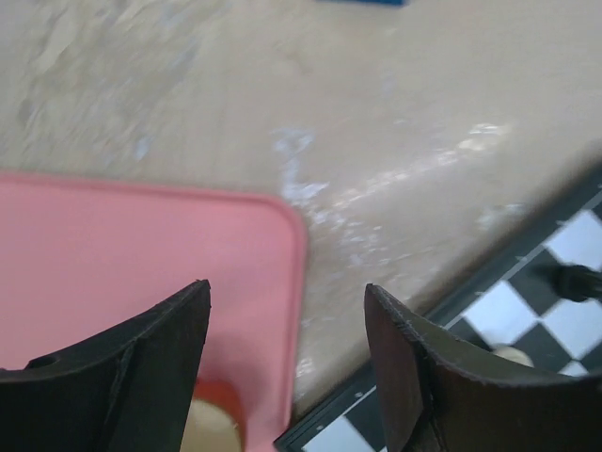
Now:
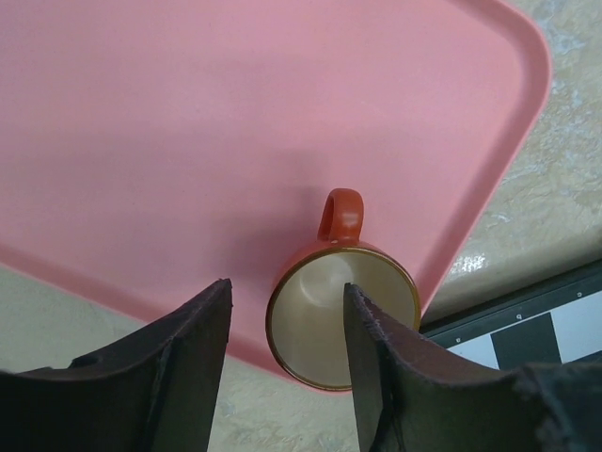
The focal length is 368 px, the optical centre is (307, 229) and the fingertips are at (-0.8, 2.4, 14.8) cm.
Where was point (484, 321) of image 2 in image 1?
[334, 405]
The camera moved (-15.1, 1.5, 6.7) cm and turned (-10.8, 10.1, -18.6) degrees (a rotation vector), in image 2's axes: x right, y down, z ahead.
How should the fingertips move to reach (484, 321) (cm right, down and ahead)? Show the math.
Match in image 1: (334, 405)
Lens distortion: small
Corrected for the turn = (334, 405) rotated by (10.8, -10.1, 18.6) degrees = (226, 318)
Disparity in x = 226 - 484 = -258 px
Pixels from centre = 226 - 307 = -81 px
Depth = (focal length * move right - pixels from centre * move ahead) / disparity = (368 * (-15.1) - (-81) * 6.7) / (-258) = (-5556.8 - (-542.7)) / (-258) = -5014.1 / (-258) = 19.4 cm
Right of the camera = (x - centre x) * depth / focal length = (484 - 307) * 19.4 / 368 = 9.3 cm
Down from the camera = (y - centre y) * depth / focal length = (321 - 229) * 19.4 / 368 = 4.8 cm
Offset = (right, down, depth) - fingertips = (9.3, 4.8, 19.4) - (-0.8, 2.4, 14.8) = (10.1, 2.4, 4.6) cm
Would the fingertips close on that exact spot? no
